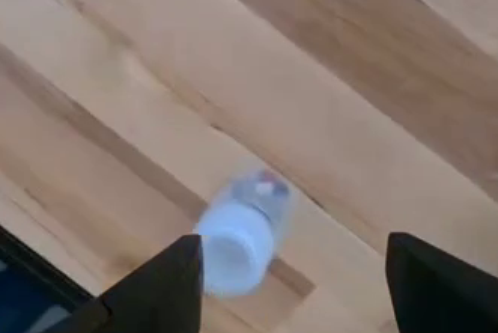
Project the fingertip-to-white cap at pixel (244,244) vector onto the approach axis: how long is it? 5.9 cm
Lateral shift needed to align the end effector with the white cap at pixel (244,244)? Left by 1.5 cm
